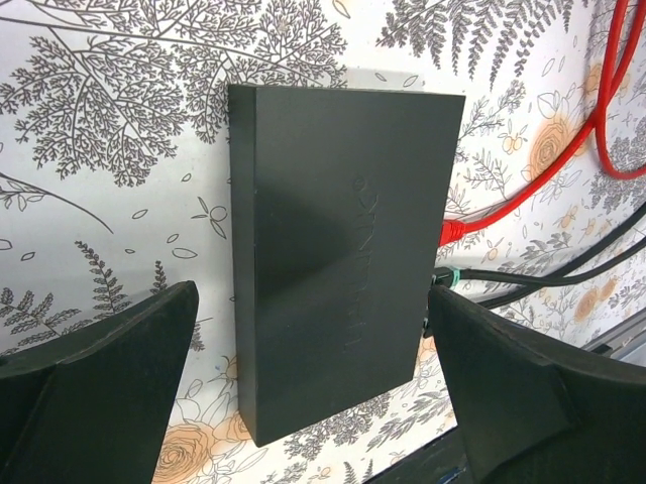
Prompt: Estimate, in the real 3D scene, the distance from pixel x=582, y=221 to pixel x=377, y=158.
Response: 10.4 inches.

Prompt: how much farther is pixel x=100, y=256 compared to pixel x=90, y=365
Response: 2.4 inches.

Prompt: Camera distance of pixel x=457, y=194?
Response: 9.1 inches.

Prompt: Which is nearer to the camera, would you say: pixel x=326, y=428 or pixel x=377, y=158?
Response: Pixel x=377, y=158.

